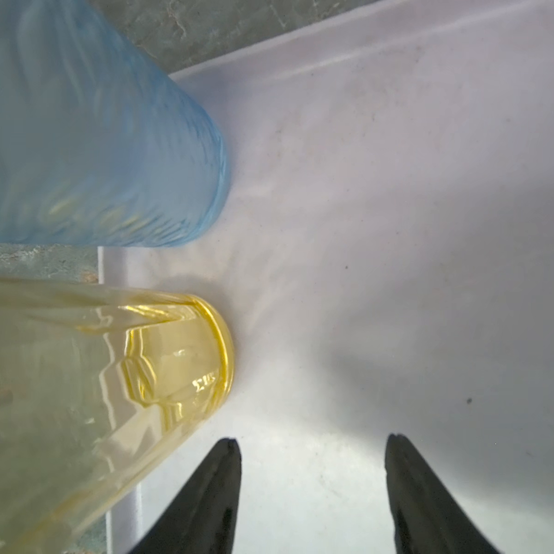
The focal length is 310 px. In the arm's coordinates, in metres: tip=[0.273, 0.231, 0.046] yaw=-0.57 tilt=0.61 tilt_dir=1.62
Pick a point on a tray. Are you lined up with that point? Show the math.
Tray: at (502, 192)
Where the gripper would land if it went straight down: (340, 407)
Offset right in the image ≈ 0.058 m
Offset up in the image ≈ 0.078 m
Image right, in the arm's axes = (cos(yaw), sin(yaw)) = (cos(-0.57), sin(-0.57)) = (0.842, -0.540)
Image up, in the arm's axes = (-sin(yaw), cos(yaw)) = (0.540, 0.842)
Move = offset right * image right + offset up * image up = 0.058 * (0.842, -0.540) + 0.078 * (0.540, 0.842) = (0.091, 0.034) m
New position = tip + move = (0.273, 0.231) + (0.091, 0.034) = (0.364, 0.265) m
Distance to move = sqrt(0.091^2 + 0.034^2) = 0.097 m
Lined up (within 0.02 m)? 0.097 >= 0.02, so no
